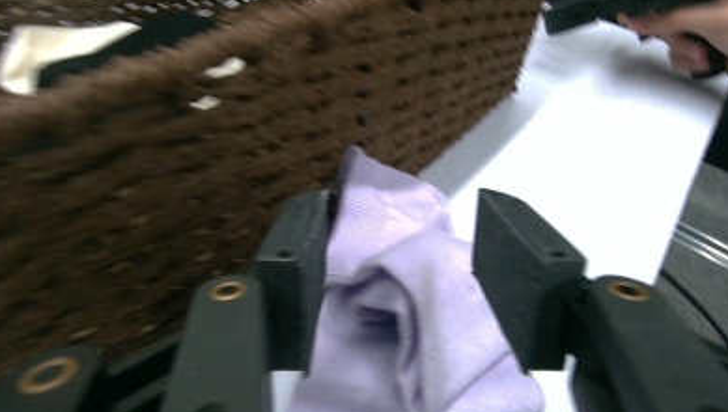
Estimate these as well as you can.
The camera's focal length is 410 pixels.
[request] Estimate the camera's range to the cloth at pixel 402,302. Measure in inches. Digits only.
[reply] 5.5
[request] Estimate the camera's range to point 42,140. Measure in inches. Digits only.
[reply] 3.2
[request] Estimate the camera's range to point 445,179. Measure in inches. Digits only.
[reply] 10.2
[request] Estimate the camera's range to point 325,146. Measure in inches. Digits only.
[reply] 6.2
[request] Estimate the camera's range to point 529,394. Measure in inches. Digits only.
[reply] 5.2
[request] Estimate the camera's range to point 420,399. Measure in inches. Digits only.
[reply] 5.6
